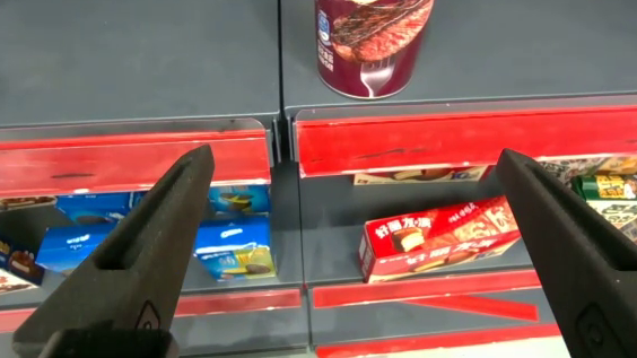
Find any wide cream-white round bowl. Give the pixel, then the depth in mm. not in the image
